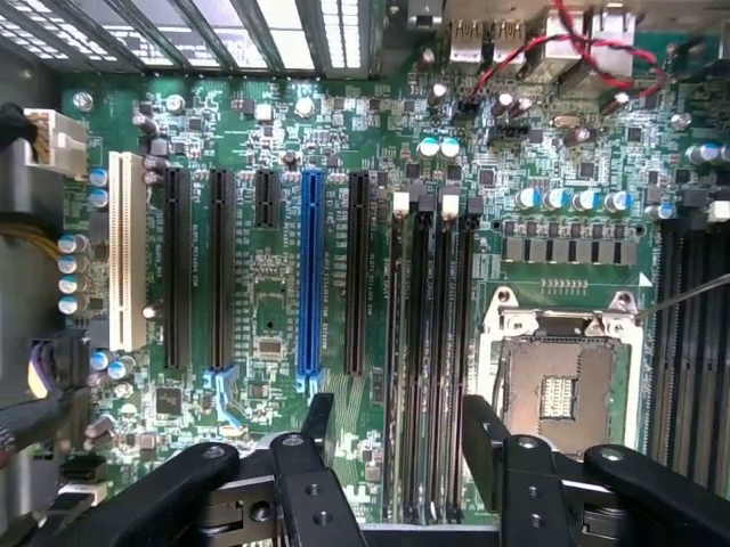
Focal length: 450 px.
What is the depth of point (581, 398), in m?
0.21
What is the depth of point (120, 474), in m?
0.21
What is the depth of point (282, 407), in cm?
21.1
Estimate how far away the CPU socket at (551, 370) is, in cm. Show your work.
True span ~ 7.7 cm
Endpoints: (478, 366), (640, 377)
Span in pixels = sqrt((640 - 478)**2 + (377 - 366)**2) = 162 px
Distance = focal length * true span / span in pixels = 450 * 7.7 / 162 = 21.4 cm
